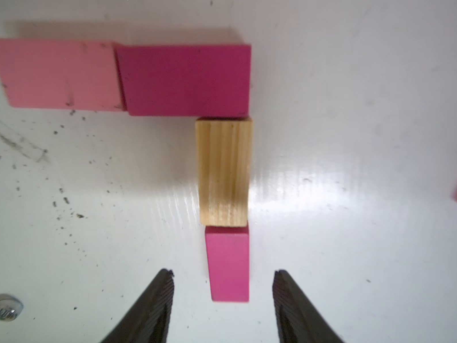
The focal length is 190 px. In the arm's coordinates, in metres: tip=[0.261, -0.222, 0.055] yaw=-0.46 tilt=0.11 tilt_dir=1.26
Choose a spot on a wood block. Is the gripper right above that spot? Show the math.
Wood block: at (224, 137)
Spot straight below the gripper: (225, 238)
Offset right in the picture: about 0.000 m
Offset up in the picture: about 0.061 m
Picture right, in the arm's axes = (cos(yaw), sin(yaw)) = (cos(-0.46), sin(-0.46)) = (0.896, -0.444)
Picture up, in the arm's axes = (-sin(yaw), cos(yaw)) = (0.444, 0.896)
Move = offset right * picture right + offset up * picture up = 0.000 * (0.896, -0.444) + 0.061 * (0.444, 0.896) = (0.027, 0.055) m
New position = tip + move = (0.261, -0.222) + (0.027, 0.055) = (0.288, -0.167) m
Length of the move = sqrt(0.027^2 + 0.055^2) = 0.061 m
Lined up (within 0.02 m)? 0.061 >= 0.02, so no
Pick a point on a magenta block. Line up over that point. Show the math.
Magenta block: at (228, 251)
Spot straight below the gripper: (225, 238)
Offset right in the picture: about 0.001 m
Offset up in the picture: about -0.009 m
Picture right, in the arm's axes = (cos(yaw), sin(yaw)) = (cos(-0.46), sin(-0.46)) = (0.896, -0.444)
Picture up, in the arm's axes = (-sin(yaw), cos(yaw)) = (0.444, 0.896)
Move = offset right * picture right + offset up * picture up = 0.001 * (0.896, -0.444) + (-0.009) * (0.444, 0.896) = (-0.003, -0.009) m
New position = tip + move = (0.261, -0.222) + (-0.003, -0.009) = (0.258, -0.231) m
Length of the move = sqrt((-0.003)^2 + (-0.009)^2) = 0.009 m
Already lined up (within 0.02 m)? 0.009 < 0.02, so yes
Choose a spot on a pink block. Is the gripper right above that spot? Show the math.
Pink block: at (54, 74)
Spot straight below the gripper: (225, 238)
Offset right in the picture: about -0.080 m
Offset up in the picture: about 0.089 m
Picture right, in the arm's axes = (cos(yaw), sin(yaw)) = (cos(-0.46), sin(-0.46)) = (0.896, -0.444)
Picture up, in the arm's axes = (-sin(yaw), cos(yaw)) = (0.444, 0.896)
Move = offset right * picture right + offset up * picture up = -0.080 * (0.896, -0.444) + 0.089 * (0.444, 0.896) = (-0.032, 0.115) m
New position = tip + move = (0.261, -0.222) + (-0.032, 0.115) = (0.229, -0.107) m
Length of the move = sqrt((-0.032)^2 + 0.115^2) = 0.119 m
Lined up (within 0.02 m)? 0.119 >= 0.02, so no
